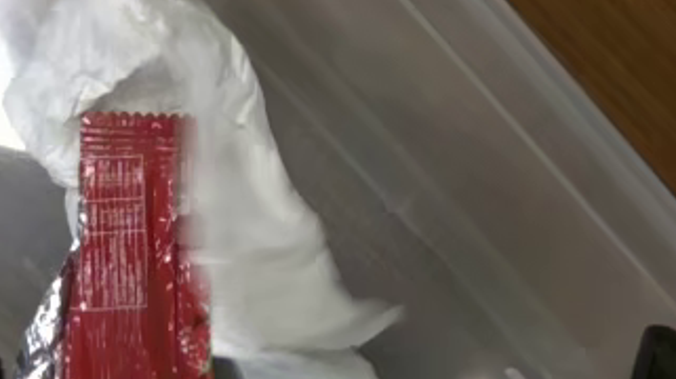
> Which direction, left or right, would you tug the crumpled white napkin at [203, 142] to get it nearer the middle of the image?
right
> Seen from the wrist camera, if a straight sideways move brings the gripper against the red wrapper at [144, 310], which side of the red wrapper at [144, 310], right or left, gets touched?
right
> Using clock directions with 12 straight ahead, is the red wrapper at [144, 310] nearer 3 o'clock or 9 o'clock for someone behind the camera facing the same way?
9 o'clock
